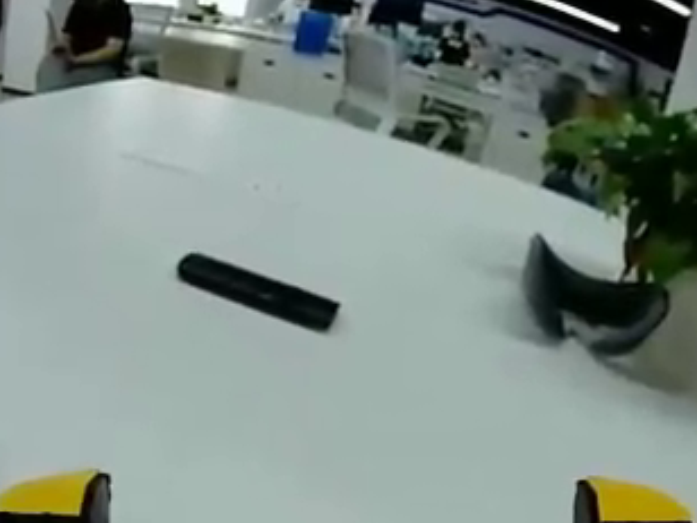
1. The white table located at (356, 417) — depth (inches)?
I'd say 12.3 inches.
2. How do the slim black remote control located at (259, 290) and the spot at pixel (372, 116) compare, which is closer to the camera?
The slim black remote control located at (259, 290) is closer to the camera.
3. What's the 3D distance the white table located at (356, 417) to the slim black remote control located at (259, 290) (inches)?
Somewhere around 5.8 inches.
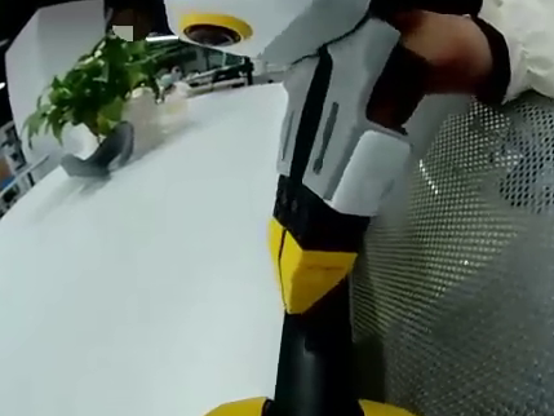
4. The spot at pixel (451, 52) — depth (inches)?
I'd say 3.0 inches.
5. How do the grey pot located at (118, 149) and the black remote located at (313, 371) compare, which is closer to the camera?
The black remote is closer to the camera.
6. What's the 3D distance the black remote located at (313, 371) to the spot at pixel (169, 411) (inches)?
Somewhere around 3.4 inches.
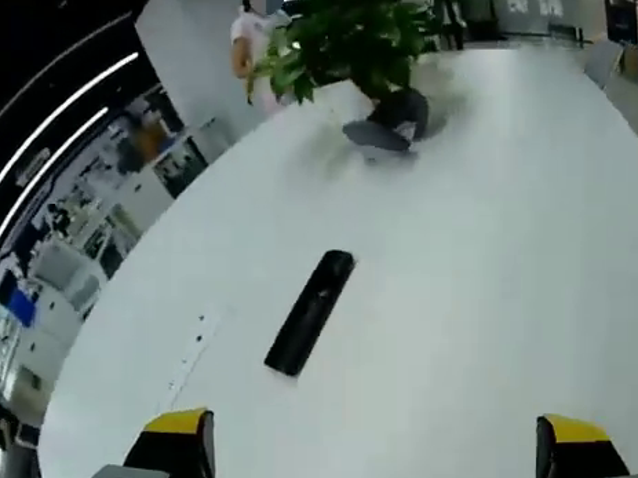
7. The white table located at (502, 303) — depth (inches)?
I'd say 8.5 inches.
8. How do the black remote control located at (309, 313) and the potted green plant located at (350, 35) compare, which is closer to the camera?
The black remote control is closer to the camera.
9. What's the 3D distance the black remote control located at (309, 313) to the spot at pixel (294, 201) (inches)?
Somewhere around 9.4 inches.
